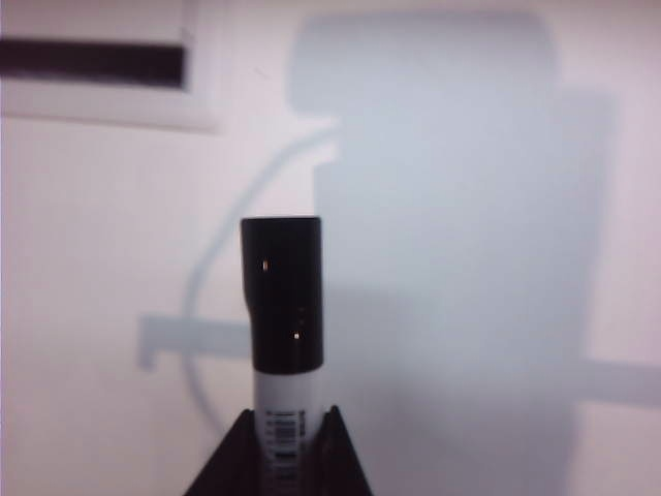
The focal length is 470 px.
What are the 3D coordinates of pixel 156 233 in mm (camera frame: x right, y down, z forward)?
(-63, -5, 165)

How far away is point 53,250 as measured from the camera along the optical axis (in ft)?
0.569

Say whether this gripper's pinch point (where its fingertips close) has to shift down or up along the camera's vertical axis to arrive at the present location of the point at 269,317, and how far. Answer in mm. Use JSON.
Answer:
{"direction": "up", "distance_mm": 24}

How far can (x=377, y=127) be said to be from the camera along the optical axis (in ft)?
0.490

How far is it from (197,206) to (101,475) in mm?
106

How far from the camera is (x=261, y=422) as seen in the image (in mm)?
85

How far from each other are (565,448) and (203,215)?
137 mm

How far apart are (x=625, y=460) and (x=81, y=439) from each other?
0.184 meters

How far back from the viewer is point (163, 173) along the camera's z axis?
0.164 meters

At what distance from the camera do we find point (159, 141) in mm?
164

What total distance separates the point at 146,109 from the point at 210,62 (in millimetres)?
28

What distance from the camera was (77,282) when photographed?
0.172 m

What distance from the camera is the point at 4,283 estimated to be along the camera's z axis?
178mm

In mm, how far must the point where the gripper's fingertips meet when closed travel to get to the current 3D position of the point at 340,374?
60

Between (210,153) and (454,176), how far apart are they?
0.082m

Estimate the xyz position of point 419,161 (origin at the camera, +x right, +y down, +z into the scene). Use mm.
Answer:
(26, -27, 148)

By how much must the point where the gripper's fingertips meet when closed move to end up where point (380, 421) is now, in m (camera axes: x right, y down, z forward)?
(0.023, 0.020, 0.057)

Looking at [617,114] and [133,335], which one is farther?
[133,335]

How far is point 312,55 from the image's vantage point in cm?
15.2

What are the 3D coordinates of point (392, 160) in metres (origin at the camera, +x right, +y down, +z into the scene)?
(0.018, -0.027, 0.149)

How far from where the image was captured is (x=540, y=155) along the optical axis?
141 millimetres

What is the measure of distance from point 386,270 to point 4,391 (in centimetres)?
15.4

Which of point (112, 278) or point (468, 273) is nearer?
point (468, 273)

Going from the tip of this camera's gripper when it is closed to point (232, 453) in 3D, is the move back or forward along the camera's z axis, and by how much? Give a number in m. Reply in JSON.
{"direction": "back", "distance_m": 0.018}

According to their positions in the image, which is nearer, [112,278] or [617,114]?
[617,114]
